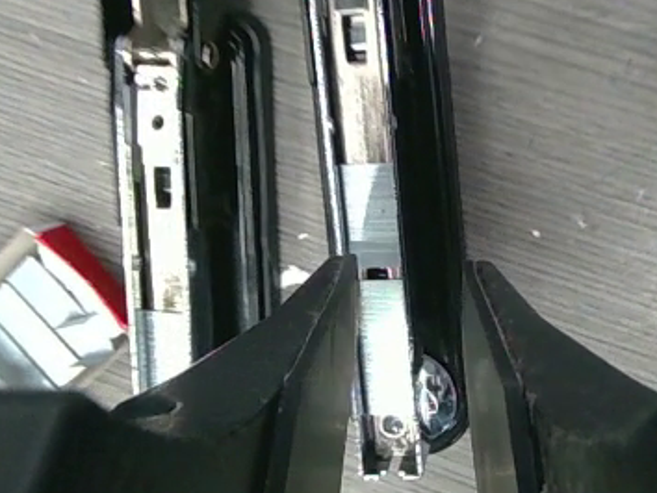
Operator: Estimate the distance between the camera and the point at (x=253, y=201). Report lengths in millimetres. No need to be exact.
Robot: 194 mm
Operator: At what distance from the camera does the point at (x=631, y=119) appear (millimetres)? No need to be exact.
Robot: 168 mm
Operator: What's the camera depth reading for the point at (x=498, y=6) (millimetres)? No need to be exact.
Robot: 169 mm
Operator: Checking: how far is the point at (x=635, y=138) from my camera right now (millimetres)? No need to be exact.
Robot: 169 mm
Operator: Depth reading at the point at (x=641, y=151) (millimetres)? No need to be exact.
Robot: 170 mm
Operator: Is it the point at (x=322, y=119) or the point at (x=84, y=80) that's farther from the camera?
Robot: The point at (x=84, y=80)
